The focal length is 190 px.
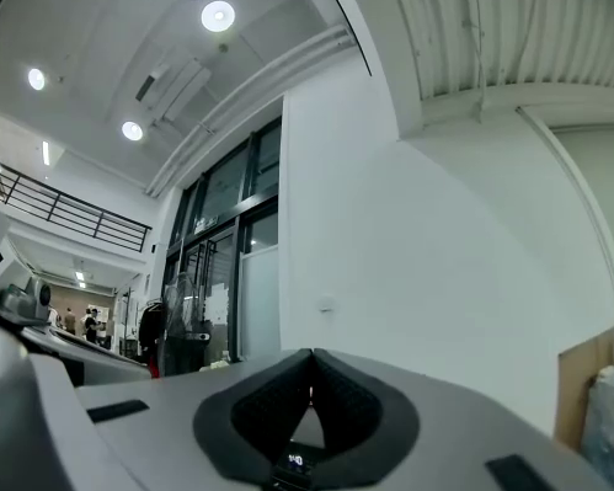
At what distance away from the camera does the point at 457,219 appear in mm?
904

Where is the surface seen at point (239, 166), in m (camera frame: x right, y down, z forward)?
(-1.256, -1.477, 3.248)

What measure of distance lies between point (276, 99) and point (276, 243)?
2.519 m

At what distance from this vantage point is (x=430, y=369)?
2.391 feet

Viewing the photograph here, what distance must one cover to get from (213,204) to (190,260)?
3.687 ft

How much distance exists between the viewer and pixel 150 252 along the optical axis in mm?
3755

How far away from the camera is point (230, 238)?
2.531 meters

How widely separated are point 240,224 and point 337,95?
2022 millimetres

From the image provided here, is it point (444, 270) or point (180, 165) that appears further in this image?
point (180, 165)

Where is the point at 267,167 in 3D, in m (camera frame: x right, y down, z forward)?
(-0.609, -1.206, 2.760)

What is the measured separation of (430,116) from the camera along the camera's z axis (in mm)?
1122

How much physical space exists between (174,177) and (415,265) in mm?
5627

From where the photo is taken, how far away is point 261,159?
295.6 cm

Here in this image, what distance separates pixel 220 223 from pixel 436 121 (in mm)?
2805

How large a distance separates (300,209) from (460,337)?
140.5cm

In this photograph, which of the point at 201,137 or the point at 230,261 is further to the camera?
the point at 201,137

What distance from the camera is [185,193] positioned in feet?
14.361

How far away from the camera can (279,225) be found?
1.591 meters

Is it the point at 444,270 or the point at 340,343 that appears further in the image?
the point at 340,343

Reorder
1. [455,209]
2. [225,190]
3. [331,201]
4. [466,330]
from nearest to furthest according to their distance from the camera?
[466,330] < [455,209] < [331,201] < [225,190]

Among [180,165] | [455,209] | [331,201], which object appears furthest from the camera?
[180,165]

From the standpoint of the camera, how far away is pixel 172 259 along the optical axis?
358.0 centimetres

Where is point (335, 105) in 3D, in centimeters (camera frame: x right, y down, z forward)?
(30.8, -158.5, 182.6)
